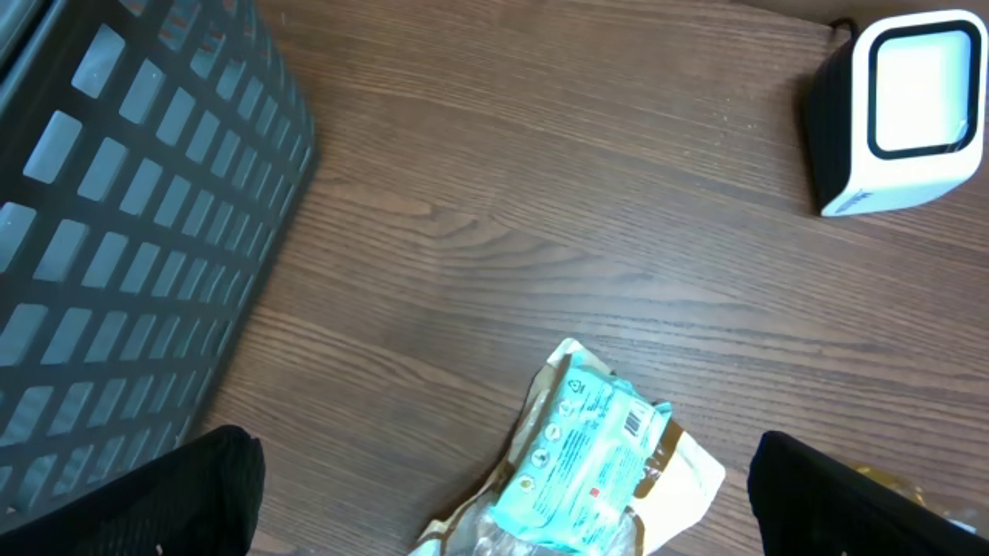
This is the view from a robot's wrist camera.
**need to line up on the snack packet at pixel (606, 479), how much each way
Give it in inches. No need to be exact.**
right 3 in / down 8 in

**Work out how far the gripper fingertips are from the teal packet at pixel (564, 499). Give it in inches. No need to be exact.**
10 in

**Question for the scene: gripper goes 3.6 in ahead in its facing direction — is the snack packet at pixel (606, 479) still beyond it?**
yes

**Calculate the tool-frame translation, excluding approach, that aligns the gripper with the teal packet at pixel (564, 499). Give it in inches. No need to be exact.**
right 2 in / down 8 in

